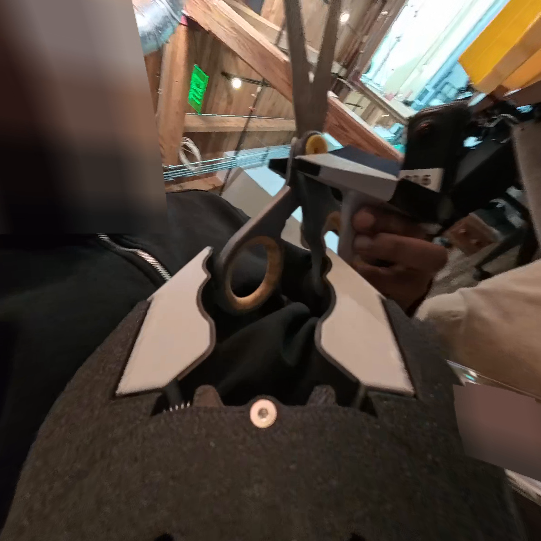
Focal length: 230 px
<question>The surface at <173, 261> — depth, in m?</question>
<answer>0.244 m</answer>
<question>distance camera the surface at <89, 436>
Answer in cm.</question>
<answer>5.2 cm</answer>
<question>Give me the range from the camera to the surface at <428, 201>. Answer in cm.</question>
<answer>14.7 cm</answer>
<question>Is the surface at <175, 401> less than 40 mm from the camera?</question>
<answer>no</answer>
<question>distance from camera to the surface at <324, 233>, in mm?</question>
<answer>156 mm</answer>
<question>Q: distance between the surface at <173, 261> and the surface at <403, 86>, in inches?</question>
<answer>269.0 in</answer>
